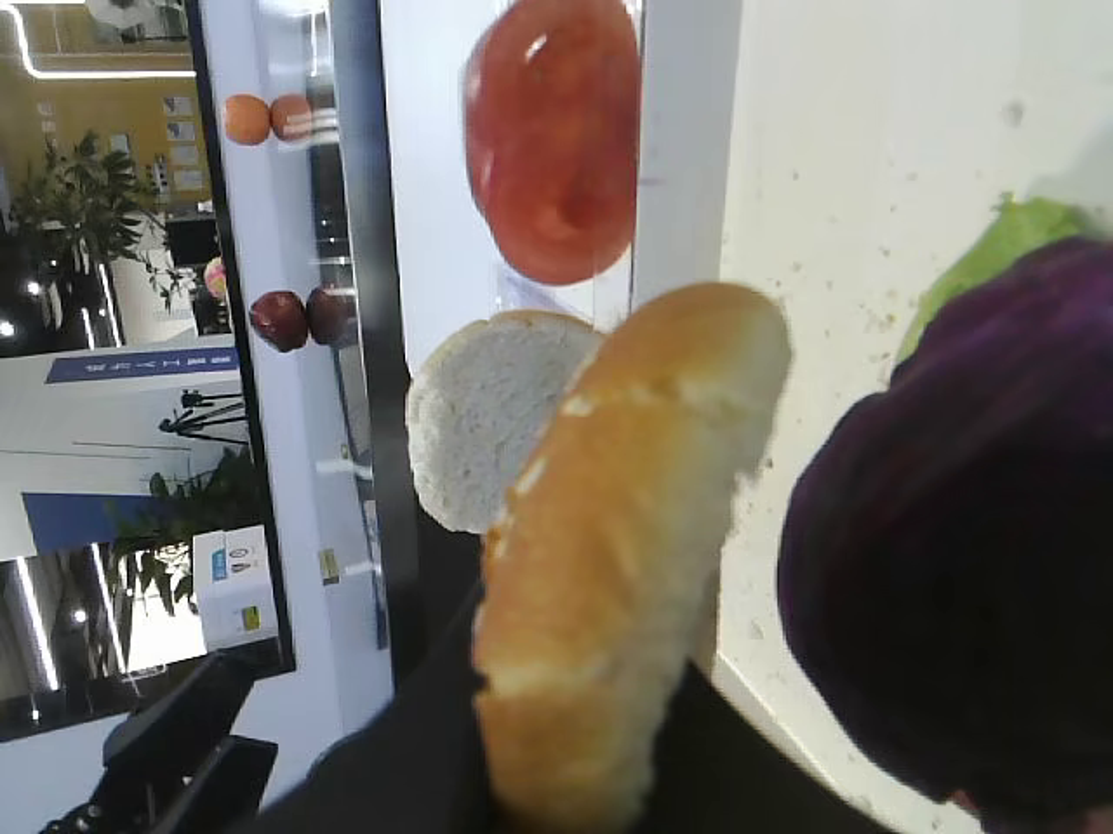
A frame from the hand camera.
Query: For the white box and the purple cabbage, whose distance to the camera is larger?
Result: The white box is the farther one.
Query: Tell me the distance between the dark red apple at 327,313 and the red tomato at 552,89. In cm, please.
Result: It's about 89.0 cm.
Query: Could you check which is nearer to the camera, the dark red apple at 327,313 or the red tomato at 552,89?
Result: The red tomato is closest.
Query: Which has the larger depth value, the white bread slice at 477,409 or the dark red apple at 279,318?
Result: Looks like the dark red apple.
